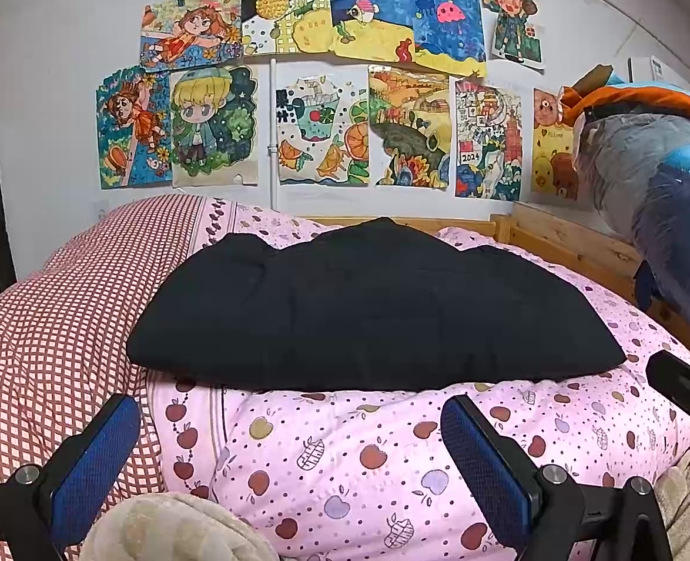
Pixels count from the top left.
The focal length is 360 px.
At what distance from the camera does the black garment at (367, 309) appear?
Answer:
301 millimetres
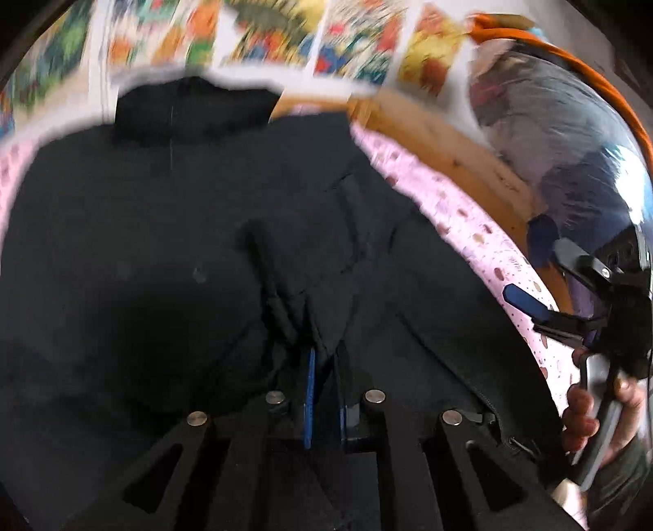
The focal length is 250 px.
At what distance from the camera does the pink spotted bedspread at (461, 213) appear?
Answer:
331 millimetres
